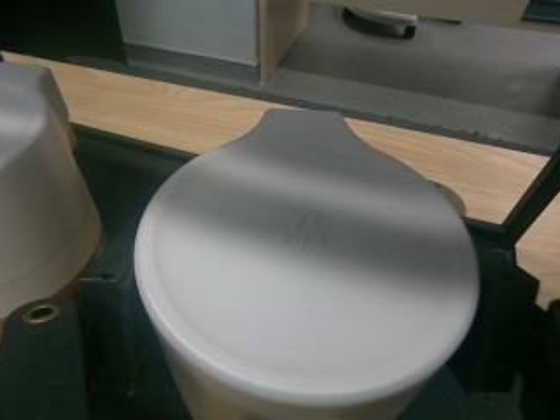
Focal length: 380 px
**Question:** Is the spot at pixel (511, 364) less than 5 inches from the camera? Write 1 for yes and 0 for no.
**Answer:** 1

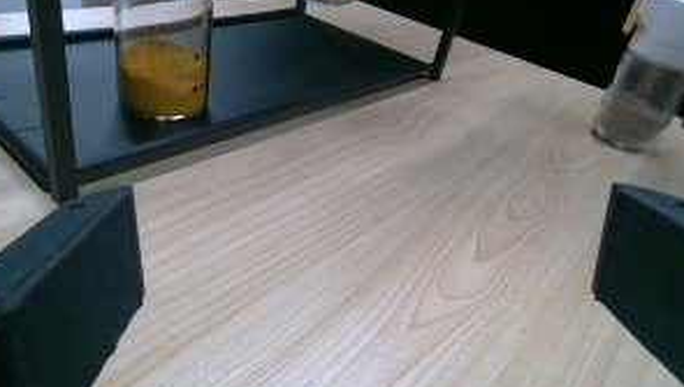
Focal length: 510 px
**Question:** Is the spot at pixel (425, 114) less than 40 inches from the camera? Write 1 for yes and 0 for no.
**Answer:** 1

